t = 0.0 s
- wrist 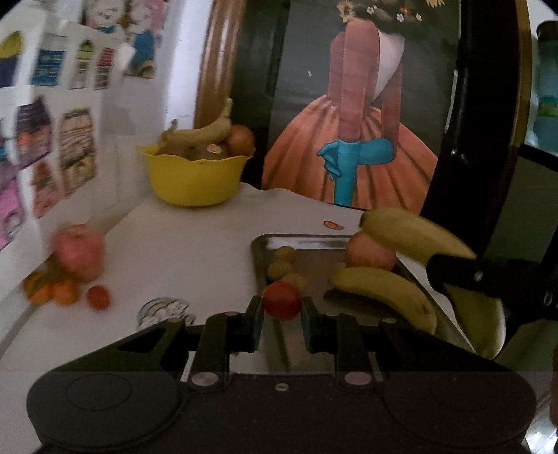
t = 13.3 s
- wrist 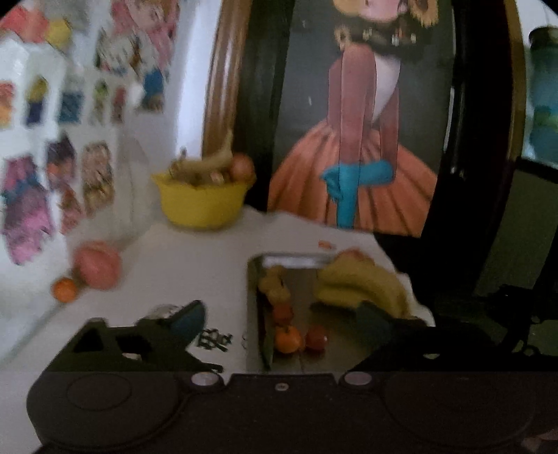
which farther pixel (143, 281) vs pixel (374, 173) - Pixel (374, 173).
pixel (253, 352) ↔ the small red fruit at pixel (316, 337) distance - 0.065 metres.
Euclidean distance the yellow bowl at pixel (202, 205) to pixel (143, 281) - 0.184 metres.
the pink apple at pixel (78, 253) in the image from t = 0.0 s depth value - 0.208 metres.
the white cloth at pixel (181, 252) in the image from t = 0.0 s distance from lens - 0.325 metres.
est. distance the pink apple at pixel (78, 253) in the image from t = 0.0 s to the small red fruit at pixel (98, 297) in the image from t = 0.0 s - 0.053 metres.
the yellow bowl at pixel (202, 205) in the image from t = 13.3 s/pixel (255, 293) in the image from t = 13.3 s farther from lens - The yellow bowl at pixel (202, 205) in the image from t = 13.3 s.
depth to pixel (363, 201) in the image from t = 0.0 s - 0.858 metres.
